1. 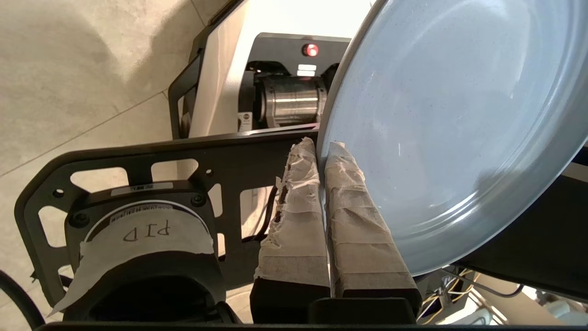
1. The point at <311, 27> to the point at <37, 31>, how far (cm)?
About 59.5 centimetres
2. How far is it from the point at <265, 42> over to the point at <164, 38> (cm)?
About 30.9 centimetres
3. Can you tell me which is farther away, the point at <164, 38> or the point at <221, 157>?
The point at <164, 38>
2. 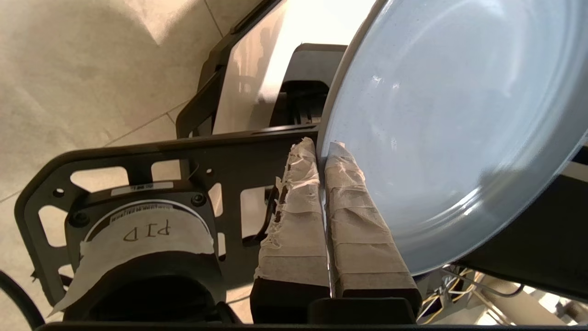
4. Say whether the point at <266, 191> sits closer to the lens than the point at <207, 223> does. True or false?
False
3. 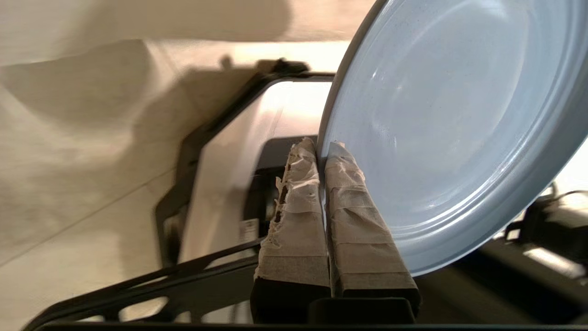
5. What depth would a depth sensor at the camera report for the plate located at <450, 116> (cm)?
About 18.1 centimetres
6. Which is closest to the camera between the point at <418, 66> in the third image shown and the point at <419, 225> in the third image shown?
The point at <418, 66> in the third image shown
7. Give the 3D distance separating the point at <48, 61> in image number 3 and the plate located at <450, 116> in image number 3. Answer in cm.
About 63.7 centimetres
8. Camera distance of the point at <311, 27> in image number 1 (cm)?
About 61.9 centimetres
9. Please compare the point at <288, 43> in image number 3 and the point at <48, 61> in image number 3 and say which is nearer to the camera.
The point at <48, 61> in image number 3
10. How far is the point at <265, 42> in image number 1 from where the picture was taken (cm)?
About 59.9 centimetres
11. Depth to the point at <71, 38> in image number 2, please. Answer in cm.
About 52.5 centimetres
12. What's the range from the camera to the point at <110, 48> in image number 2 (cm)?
About 55.3 centimetres
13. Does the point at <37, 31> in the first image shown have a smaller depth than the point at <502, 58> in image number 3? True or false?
False
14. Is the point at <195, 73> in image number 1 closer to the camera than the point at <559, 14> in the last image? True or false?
False
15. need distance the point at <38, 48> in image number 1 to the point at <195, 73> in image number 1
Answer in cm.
About 38.5 centimetres
